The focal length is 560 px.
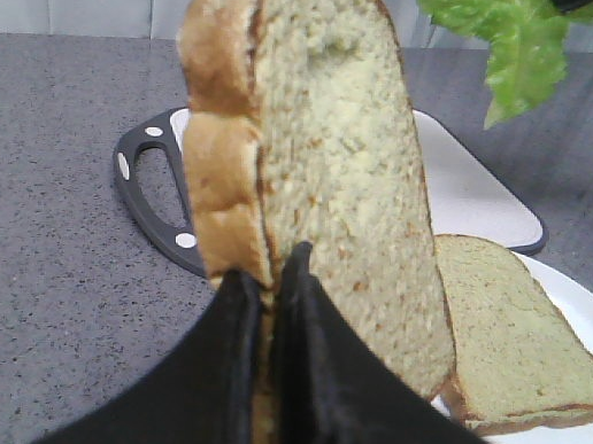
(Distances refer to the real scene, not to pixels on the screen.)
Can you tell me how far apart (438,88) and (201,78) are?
26.20 inches

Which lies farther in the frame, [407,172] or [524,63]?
[524,63]

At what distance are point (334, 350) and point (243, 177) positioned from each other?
0.04 metres

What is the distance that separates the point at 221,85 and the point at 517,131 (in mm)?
631

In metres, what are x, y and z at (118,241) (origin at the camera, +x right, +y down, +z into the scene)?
(-0.127, 0.014, 0.403)

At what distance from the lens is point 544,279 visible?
439 millimetres

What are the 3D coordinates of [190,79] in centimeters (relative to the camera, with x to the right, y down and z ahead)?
(-2.2, -3.0, 11.6)

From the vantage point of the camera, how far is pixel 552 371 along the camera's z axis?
1.176 ft

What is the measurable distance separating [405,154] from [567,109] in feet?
2.23

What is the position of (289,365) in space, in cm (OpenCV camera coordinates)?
(-0.1, 2.5, 10.1)

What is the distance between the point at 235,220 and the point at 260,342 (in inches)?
0.97

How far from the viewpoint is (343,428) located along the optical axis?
6.5 centimetres

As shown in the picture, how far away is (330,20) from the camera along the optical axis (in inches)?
5.54

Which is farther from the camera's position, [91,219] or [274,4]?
[91,219]

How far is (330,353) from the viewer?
0.279 feet

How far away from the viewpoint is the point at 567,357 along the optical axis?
370mm

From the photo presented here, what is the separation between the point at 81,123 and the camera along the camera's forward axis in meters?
0.51

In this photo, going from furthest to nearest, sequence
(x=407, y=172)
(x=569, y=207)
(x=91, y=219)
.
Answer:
(x=569, y=207), (x=91, y=219), (x=407, y=172)

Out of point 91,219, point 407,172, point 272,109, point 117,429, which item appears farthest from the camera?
point 91,219

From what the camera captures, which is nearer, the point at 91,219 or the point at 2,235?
the point at 2,235

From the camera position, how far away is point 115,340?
0.34 metres

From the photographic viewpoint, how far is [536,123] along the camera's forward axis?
70.2 cm

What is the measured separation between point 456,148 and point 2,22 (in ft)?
1.70
